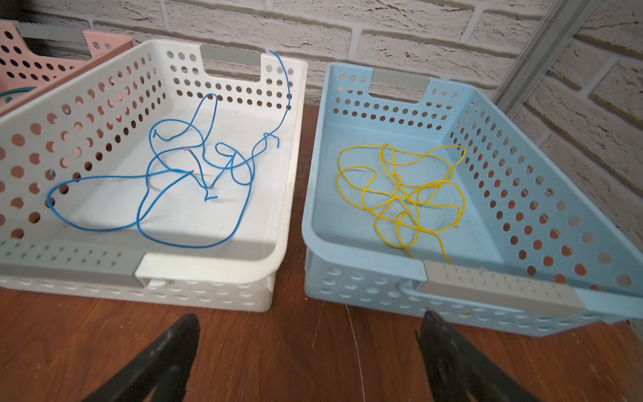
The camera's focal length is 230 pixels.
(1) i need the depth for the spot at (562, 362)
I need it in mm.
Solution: 170 mm
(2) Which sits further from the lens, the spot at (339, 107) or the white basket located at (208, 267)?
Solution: the spot at (339, 107)
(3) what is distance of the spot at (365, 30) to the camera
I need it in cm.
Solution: 35.6 cm
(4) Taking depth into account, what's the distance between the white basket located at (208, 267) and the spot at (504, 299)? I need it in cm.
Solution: 14.3 cm
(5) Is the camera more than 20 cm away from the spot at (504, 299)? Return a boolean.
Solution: false
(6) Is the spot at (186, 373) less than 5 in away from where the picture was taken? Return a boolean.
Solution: true
